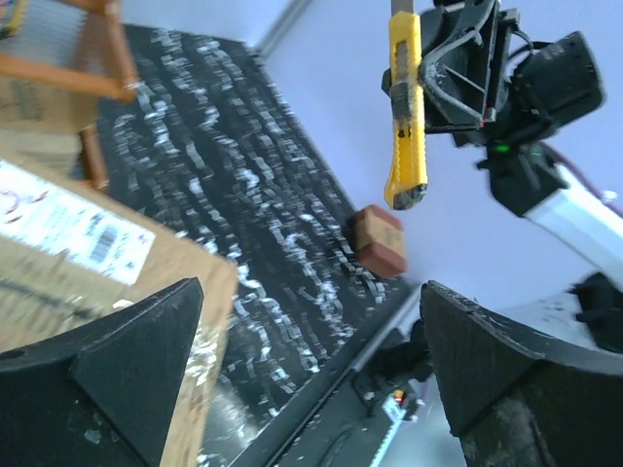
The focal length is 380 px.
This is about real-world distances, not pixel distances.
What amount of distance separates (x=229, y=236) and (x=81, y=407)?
21.66 inches

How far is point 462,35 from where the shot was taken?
27.9 cm

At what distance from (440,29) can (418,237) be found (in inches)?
26.22

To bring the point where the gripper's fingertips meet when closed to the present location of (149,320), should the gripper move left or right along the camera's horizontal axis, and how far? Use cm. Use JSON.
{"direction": "left", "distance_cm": 4.3}

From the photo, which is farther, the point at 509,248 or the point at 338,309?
the point at 509,248

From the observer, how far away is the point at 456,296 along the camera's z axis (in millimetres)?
121

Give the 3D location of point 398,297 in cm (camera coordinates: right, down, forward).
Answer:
(19.4, 13.6, 85.7)

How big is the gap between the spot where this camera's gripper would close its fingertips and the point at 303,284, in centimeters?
52.9

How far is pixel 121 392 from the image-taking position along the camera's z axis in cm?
8.8

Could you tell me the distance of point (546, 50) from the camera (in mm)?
323

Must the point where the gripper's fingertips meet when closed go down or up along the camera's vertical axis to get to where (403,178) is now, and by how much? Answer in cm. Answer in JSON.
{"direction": "up", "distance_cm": 6.0}

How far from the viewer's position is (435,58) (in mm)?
260

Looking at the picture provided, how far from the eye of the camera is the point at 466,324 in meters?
0.104

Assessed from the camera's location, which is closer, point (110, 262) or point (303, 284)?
point (110, 262)

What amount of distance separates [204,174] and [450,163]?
20.86 inches

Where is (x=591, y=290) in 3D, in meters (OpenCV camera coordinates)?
(0.366, 0.070, 0.494)

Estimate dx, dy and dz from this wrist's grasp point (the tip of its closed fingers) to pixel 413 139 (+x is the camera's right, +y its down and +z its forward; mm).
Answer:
(69, -84, 102)

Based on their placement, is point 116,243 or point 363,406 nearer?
point 116,243

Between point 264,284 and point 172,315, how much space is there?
0.500 meters

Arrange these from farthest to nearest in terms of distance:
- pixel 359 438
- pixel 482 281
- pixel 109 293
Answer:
pixel 482 281 → pixel 359 438 → pixel 109 293

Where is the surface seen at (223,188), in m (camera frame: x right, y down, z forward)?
(-0.154, -0.084, 0.656)

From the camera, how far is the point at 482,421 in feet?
0.308

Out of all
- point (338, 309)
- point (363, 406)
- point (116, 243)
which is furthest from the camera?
point (338, 309)

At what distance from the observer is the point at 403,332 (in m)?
0.800

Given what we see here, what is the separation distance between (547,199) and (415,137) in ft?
0.748

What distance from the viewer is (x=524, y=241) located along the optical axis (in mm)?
808

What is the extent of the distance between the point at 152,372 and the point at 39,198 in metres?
0.230
